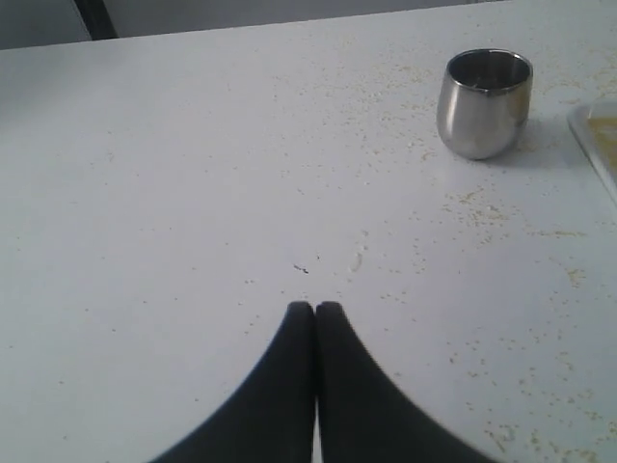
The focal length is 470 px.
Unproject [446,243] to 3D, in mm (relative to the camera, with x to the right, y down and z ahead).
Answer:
(107, 26, 363)

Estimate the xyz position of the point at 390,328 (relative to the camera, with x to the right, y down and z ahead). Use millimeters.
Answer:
(56, 79, 318)

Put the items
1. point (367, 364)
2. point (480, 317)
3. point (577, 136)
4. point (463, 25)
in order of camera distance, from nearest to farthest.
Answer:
point (367, 364)
point (480, 317)
point (577, 136)
point (463, 25)

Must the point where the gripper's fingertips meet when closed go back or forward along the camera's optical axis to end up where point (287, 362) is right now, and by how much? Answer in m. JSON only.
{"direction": "back", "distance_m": 0.033}

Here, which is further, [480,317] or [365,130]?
[365,130]

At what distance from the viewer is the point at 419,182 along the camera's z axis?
1.360 ft

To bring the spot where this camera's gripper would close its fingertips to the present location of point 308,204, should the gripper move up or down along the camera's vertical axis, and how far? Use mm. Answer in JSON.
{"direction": "up", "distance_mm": 37}

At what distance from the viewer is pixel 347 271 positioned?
1.164 ft

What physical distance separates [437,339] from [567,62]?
0.384 meters

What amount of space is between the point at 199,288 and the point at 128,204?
0.131 metres

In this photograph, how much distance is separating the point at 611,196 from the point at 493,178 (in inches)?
3.45

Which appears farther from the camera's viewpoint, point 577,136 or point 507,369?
point 577,136

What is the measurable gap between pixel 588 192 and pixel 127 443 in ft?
1.243

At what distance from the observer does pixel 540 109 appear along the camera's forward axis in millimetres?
470

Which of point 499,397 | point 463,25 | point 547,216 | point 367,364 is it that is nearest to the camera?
point 367,364

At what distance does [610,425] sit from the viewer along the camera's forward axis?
260 mm

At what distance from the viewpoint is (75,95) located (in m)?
0.603

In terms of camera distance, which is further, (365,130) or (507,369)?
(365,130)

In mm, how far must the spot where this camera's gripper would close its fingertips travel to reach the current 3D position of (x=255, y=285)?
240

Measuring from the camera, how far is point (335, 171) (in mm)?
440

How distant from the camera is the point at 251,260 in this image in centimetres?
37.3

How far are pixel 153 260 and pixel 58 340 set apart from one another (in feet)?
0.283

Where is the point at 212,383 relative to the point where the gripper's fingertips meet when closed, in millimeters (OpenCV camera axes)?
(-62, 79, 184)

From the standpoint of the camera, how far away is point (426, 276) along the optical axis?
34.4 cm

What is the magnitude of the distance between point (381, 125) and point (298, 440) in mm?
440

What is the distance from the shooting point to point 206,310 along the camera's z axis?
345mm

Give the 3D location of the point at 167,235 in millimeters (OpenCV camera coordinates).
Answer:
(-119, 22, 404)
